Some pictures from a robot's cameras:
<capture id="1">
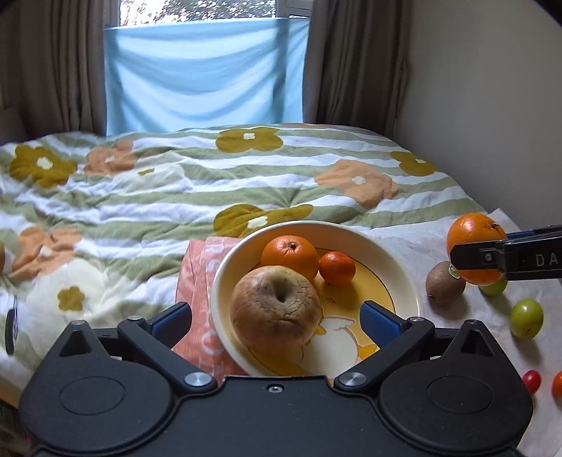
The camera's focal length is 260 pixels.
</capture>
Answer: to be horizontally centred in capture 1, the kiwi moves left.
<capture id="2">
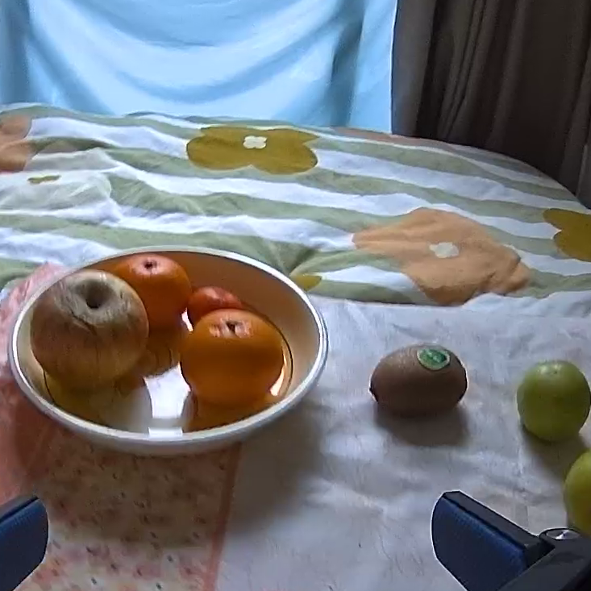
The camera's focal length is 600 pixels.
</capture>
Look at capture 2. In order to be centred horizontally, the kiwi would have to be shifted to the left.
